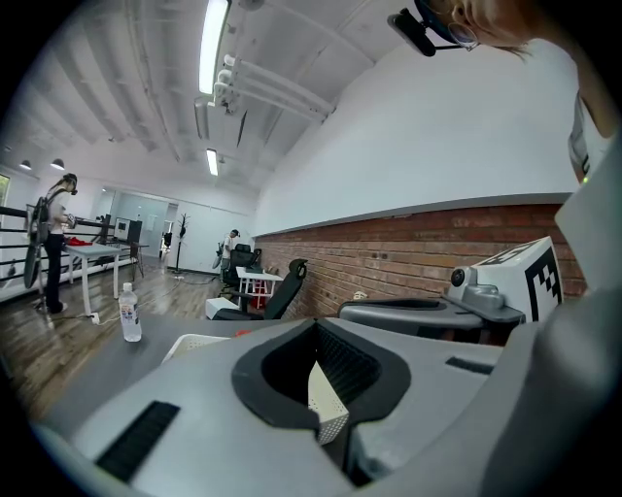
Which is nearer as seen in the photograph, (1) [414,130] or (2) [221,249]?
(1) [414,130]

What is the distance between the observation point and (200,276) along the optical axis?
3.718 metres

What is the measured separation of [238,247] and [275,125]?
8.439 feet

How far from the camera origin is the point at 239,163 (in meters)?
3.396

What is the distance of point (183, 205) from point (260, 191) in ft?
8.398

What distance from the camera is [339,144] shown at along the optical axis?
1.153 meters

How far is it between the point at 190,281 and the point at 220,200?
265.4 cm

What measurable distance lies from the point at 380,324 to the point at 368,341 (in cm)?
3.1

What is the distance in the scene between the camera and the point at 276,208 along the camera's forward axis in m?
2.476

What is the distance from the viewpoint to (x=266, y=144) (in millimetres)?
2565

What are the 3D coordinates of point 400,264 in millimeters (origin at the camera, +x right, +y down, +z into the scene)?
(480, 96, 719)

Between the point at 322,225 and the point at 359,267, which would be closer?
the point at 359,267

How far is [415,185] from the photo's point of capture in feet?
1.884

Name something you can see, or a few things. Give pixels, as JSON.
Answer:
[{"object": "box wall", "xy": [328, 407]}]

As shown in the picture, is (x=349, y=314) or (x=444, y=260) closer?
(x=349, y=314)

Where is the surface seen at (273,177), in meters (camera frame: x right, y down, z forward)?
(-0.934, -1.702, 3.323)

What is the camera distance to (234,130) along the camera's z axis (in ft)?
5.670

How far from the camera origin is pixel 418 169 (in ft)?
1.842
